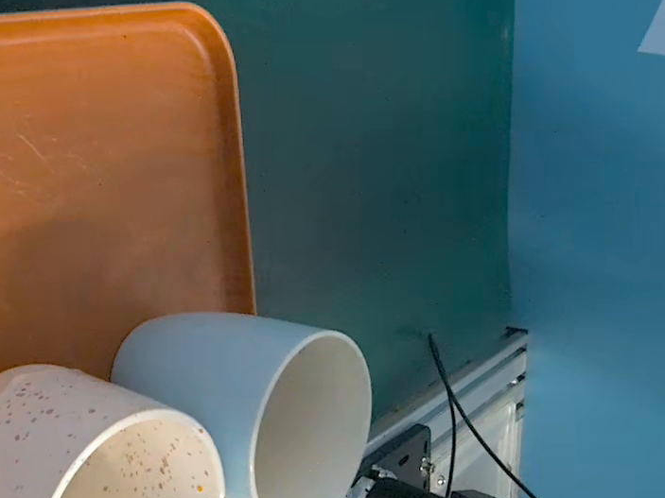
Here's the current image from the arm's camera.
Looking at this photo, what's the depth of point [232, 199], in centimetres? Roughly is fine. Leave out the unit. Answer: 36
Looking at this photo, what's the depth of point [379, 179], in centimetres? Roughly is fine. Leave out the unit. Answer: 50
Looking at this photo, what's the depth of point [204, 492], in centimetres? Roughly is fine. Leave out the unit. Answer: 24
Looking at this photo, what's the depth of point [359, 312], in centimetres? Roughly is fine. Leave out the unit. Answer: 50
